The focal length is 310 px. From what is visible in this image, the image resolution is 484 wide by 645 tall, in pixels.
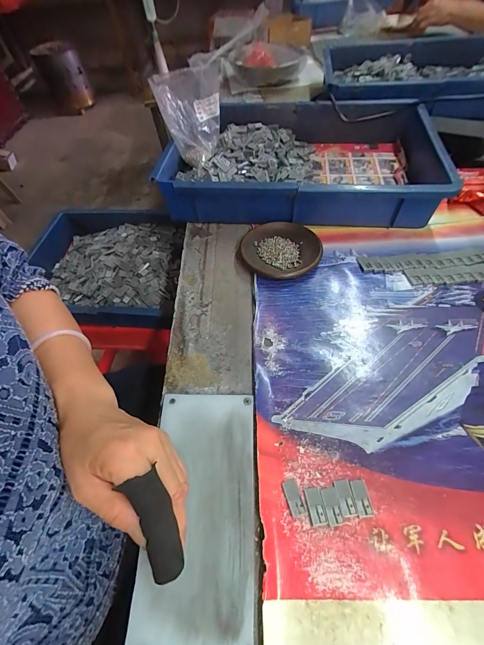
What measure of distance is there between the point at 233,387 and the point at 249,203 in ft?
0.88

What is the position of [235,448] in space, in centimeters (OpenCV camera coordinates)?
(-0.6, 12.0, 29.4)

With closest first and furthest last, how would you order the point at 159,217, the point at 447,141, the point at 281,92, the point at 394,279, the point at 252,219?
1. the point at 394,279
2. the point at 252,219
3. the point at 447,141
4. the point at 159,217
5. the point at 281,92

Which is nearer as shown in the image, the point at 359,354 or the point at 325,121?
the point at 359,354

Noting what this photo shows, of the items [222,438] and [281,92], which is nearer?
[222,438]

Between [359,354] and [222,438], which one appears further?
[359,354]

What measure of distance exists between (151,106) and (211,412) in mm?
1541

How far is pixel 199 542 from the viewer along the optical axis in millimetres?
254

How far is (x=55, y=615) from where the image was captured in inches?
9.58

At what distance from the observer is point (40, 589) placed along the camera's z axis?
226 mm

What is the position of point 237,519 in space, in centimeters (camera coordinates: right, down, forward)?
(-0.4, 16.6, 26.0)

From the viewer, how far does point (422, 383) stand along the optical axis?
33.1 centimetres

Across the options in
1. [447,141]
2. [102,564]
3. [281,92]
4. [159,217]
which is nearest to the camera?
[102,564]

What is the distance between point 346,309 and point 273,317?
0.09m

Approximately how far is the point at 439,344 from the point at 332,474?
0.647 feet

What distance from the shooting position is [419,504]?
267mm

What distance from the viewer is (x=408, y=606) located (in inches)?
9.04

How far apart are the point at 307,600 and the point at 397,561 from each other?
77 millimetres

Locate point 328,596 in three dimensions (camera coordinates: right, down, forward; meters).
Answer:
(0.066, 0.208, 0.235)

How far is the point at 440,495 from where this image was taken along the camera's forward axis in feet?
0.89

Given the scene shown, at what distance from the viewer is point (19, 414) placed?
21.1cm

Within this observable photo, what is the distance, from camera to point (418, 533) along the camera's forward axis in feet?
0.84

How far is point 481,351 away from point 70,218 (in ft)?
2.82
